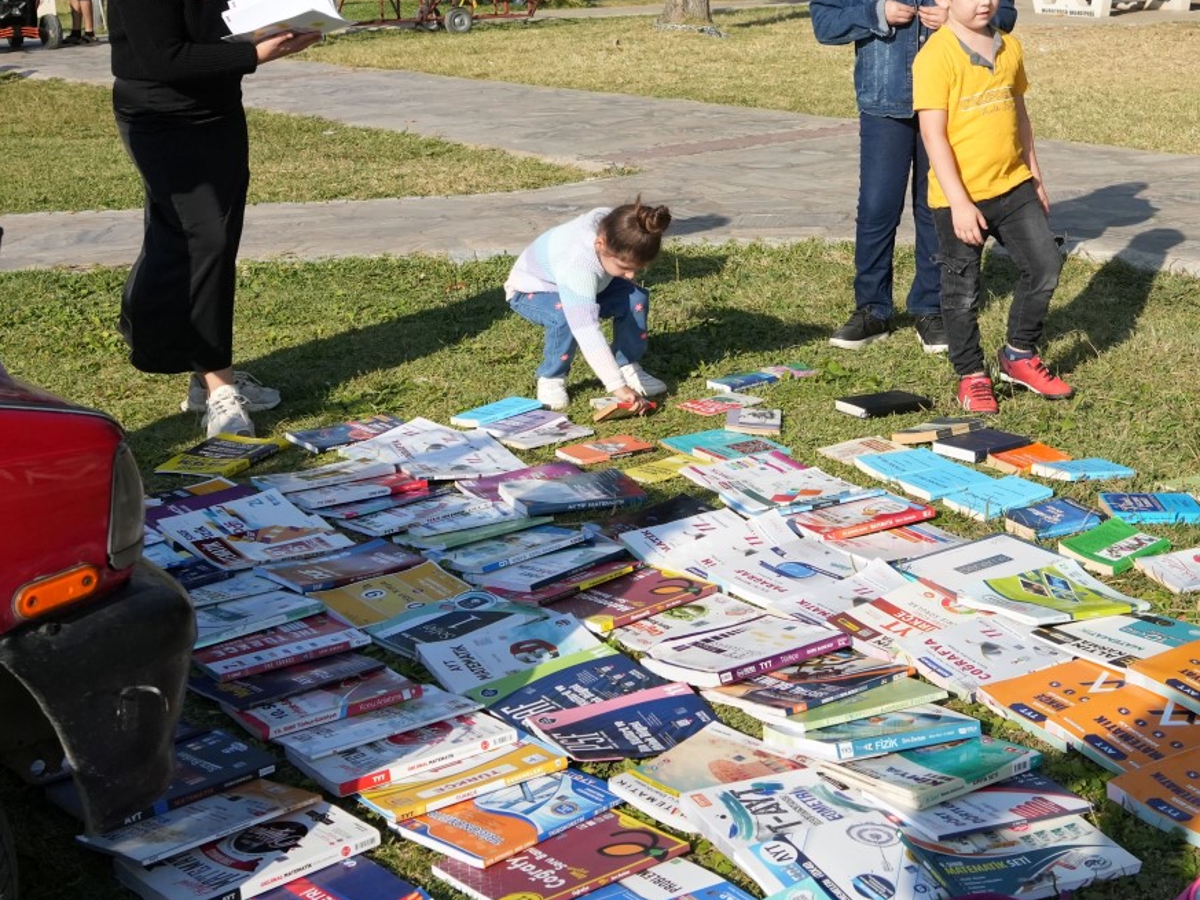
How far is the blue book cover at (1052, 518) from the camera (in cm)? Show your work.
Endpoints: (1008, 531), (1094, 510)
Physical size ~ 24.8 cm
Apparent size = sqrt((1094 - 1008)**2 + (531 - 510)**2) = 89 px
Focal length ~ 1780 px
Distance = focal length * physical size / apparent size = 1780 * 24.8 / 89 = 496.0 cm
